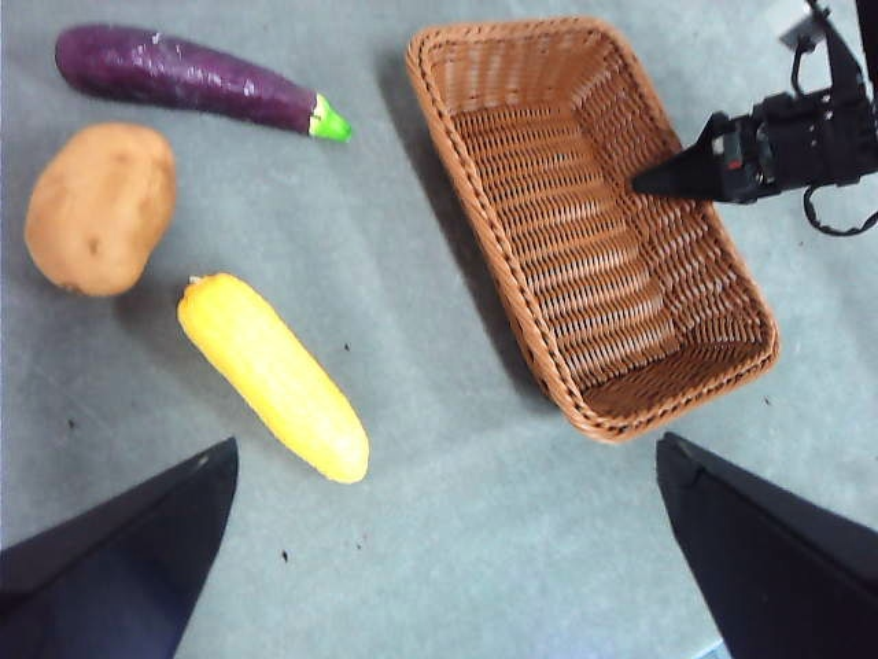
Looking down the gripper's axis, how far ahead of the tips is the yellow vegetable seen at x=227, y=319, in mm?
183 mm more.
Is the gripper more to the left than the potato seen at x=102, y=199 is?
No.
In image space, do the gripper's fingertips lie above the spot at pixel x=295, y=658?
Yes.
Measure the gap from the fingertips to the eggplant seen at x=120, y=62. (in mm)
333 mm.
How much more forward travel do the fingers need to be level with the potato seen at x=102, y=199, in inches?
Roughly 7.4 in.
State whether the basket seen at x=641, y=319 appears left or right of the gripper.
Right, I think.
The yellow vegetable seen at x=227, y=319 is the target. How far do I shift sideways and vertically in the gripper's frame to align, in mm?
You'd move 112 mm to the left and 34 mm down.
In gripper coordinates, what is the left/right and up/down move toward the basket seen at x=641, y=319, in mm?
The alignment correction needed for the basket seen at x=641, y=319 in gripper coordinates is 145 mm to the right and 85 mm down.
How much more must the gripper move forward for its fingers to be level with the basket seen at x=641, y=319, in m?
Close to 0.330 m.
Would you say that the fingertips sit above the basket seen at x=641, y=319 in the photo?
No.
